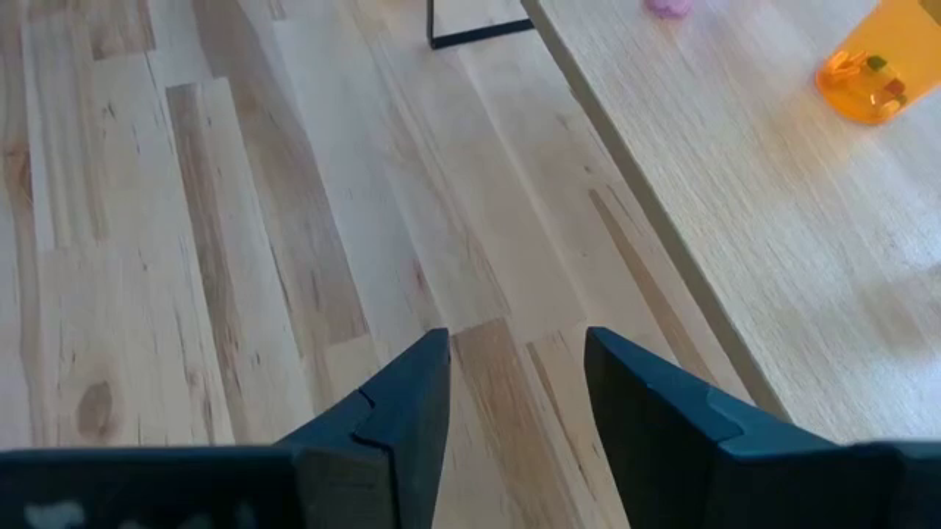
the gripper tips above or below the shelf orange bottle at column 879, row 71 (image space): below
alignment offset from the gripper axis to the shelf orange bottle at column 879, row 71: right 159 millimeters, up 62 millimeters
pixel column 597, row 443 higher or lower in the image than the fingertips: lower
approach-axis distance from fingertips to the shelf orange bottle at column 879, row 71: 123 millimeters
